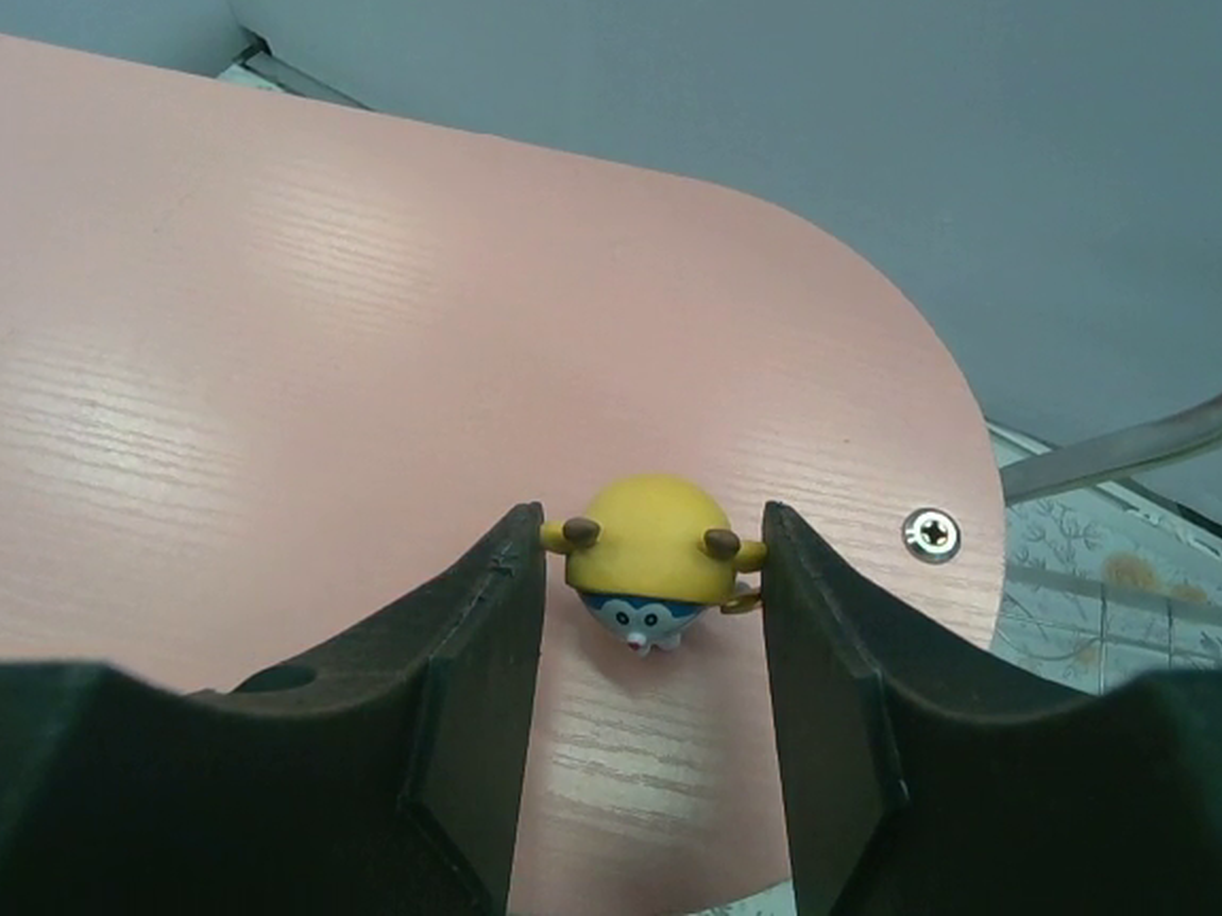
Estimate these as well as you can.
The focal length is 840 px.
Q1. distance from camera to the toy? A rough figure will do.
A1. 132 mm

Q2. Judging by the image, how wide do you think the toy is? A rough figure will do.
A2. 27 mm

